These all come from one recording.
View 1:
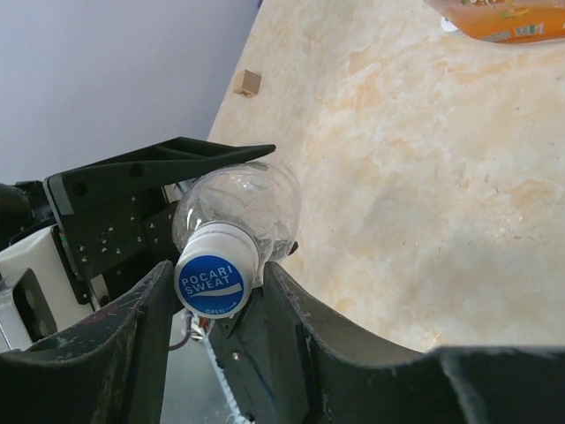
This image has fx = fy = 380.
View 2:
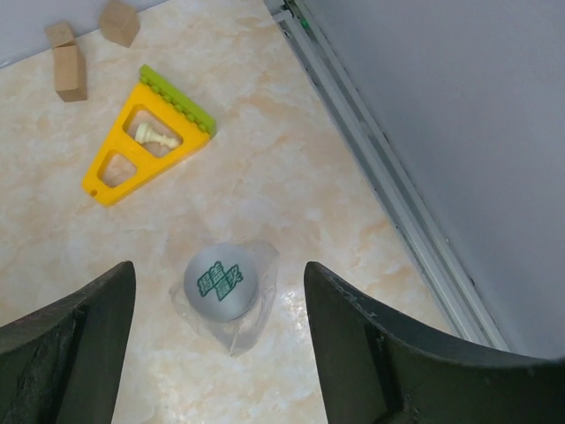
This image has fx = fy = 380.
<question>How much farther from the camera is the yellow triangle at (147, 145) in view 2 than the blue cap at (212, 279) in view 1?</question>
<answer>259 mm.</answer>
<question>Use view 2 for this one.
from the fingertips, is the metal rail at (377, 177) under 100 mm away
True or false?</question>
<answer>False.</answer>
